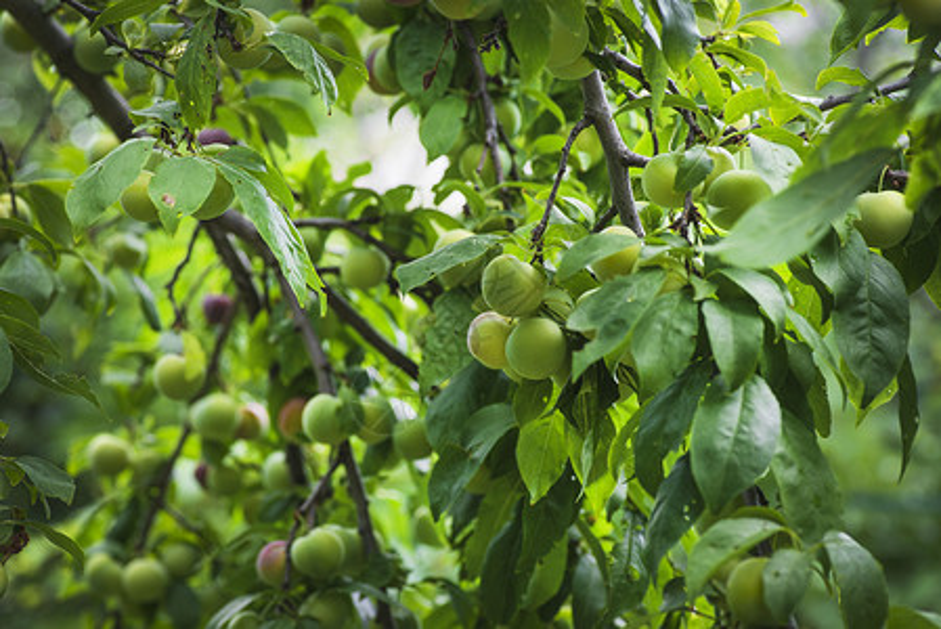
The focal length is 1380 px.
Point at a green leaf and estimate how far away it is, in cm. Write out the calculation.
Pixel: (799, 214)
Opposite edges: (726, 261), (887, 154)
Size in the image = √((887 - 726)² + (261 - 154)²) = 193 px
Actual size ≈ 7.8 cm
Depth = focal length × actual size / size in the image = 1380 × 7.8 / 193 = 55.8 cm
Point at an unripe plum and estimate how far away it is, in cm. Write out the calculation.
Pixel: (734, 196)
Opposite edges: (709, 214), (761, 179)
Size in the image = √((761 - 709)² + (214 - 179)²) = 63 px
Actual size ≈ 3.0 cm
Depth = focal length × actual size / size in the image = 1380 × 3.0 / 63 = 65.7 cm
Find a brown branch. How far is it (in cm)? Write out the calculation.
Pixel: (613, 152)
Opposite edges: (589, 74), (638, 235)
Size in the image = √((638 - 589)² + (235 - 74)²) = 168 px
Actual size ≈ 9.1 cm
Depth = focal length × actual size / size in the image = 1380 × 9.1 / 168 = 74.8 cm
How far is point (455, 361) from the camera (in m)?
0.840
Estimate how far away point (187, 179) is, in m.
0.682
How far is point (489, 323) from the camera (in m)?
0.716
